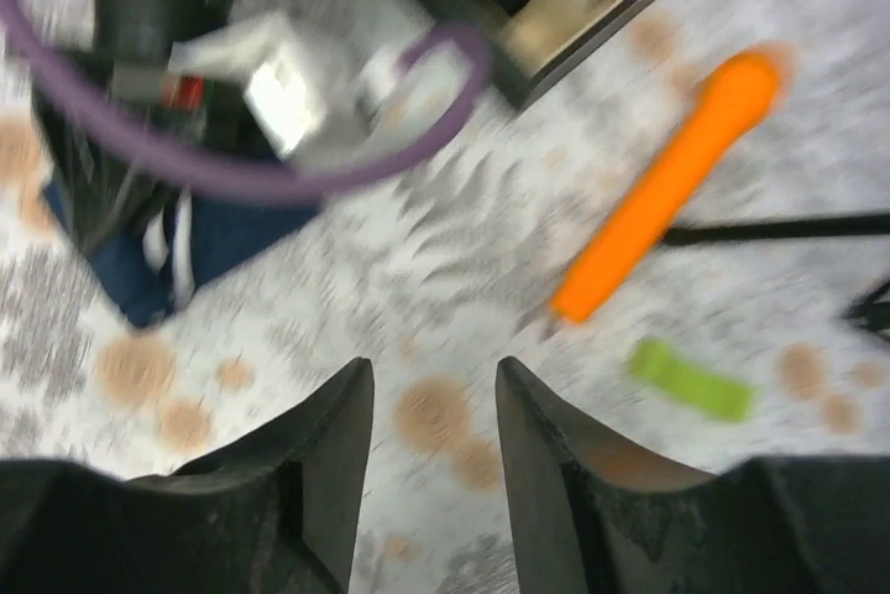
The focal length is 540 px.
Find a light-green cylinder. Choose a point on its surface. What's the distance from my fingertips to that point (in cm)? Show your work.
Where the fingertips would meet: at (433, 369), depth ≈ 14.9 cm
Light-green cylinder: at (692, 380), depth ≈ 35.2 cm
Ahead = object depth − fingertip depth = 35.2 − 14.9 = 20.3 cm
Right of the fingertips ≈ 17.0 cm
Down from the fingertips ≈ 3.3 cm
Distance = √(ahead² + right² + down²) = √(20.3² + 17.0² + 3.3²) = 26.7 cm
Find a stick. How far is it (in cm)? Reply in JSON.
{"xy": [674, 180], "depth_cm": 33.9}
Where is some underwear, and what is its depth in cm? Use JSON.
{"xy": [204, 241], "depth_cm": 31.1}
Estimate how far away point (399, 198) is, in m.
0.339
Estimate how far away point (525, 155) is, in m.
0.359
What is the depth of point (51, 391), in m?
0.290
